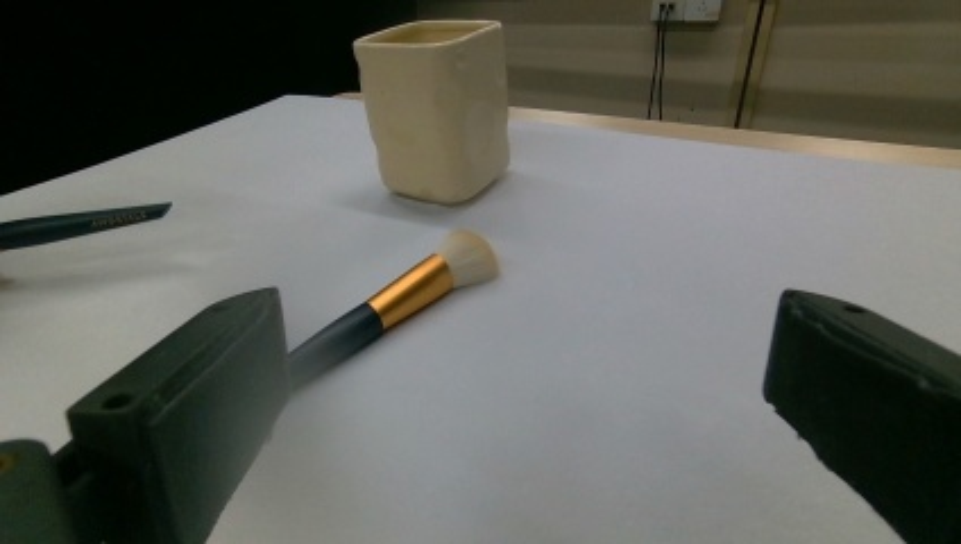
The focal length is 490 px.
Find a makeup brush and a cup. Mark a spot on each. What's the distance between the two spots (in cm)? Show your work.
Makeup brush: at (458, 266), depth ~ 26.3 cm
Cup: at (431, 64), depth ~ 28.9 cm
Gap across the image ~ 12.0 cm
Depth gap = 28.9 - 26.3 = 2.6 cm
Total distance = sqrt(gap across the image**2 + depth gap**2) = sqrt(12.0**2 + 2.6**2) = 12.3 cm
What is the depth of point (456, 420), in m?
0.202
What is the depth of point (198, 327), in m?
0.073
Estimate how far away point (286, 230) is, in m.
0.351
